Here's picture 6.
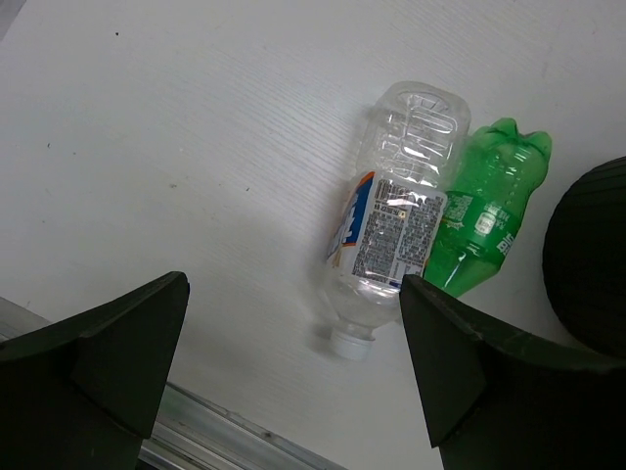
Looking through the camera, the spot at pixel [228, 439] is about 311 millimeters away.
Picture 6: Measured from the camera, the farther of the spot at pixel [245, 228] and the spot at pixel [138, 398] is the spot at pixel [245, 228].
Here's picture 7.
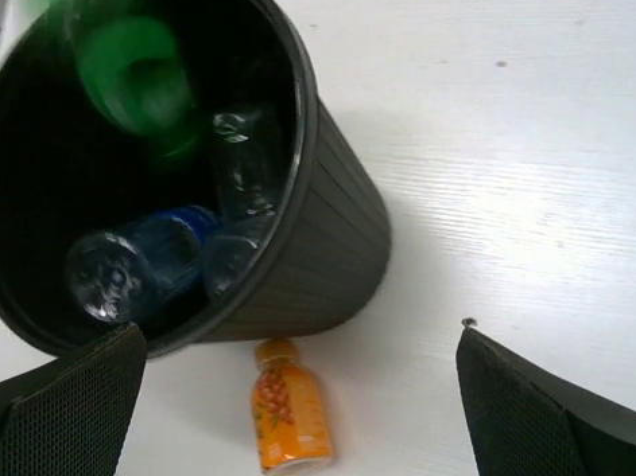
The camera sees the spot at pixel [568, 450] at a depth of 81 millimeters.
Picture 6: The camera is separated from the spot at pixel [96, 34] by 283 millimeters.
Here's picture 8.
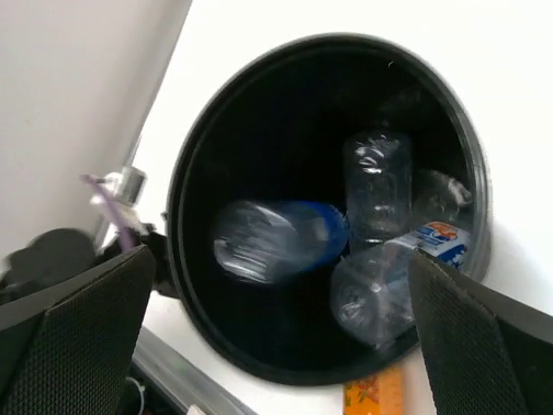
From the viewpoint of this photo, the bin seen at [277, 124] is 376 millimeters away.
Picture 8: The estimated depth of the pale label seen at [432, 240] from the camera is 369 millimeters.
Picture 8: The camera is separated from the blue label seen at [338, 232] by 443 millimeters.
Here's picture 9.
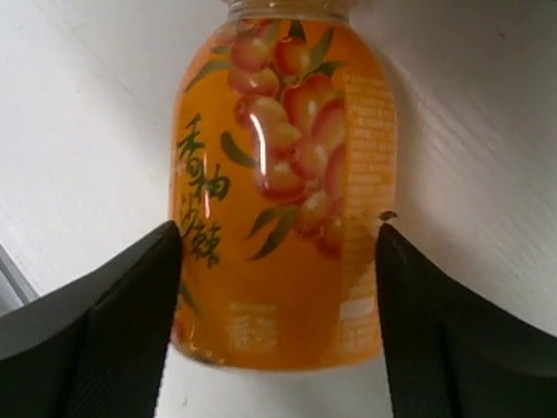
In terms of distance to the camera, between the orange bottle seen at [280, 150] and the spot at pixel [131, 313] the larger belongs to the orange bottle seen at [280, 150].
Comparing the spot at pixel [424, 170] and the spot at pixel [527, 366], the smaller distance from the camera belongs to the spot at pixel [527, 366].
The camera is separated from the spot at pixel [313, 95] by 135 millimeters.
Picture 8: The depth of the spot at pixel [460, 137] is 237 millimeters.
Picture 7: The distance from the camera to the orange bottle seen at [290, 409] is 440 millimeters.
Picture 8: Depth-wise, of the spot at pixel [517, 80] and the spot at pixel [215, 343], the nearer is the spot at pixel [215, 343].
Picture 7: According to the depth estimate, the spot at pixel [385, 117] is 534 millimeters from the camera.
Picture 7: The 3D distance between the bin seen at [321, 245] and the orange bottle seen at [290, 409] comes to 186 millimeters.
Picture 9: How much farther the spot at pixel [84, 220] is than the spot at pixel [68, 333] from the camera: 155 millimeters.
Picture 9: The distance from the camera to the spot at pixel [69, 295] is 101 millimeters.
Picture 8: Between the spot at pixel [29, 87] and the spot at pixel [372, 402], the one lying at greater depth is the spot at pixel [29, 87].
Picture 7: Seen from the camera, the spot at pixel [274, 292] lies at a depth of 299 millimeters.
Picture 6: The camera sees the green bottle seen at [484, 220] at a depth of 264 millimeters.
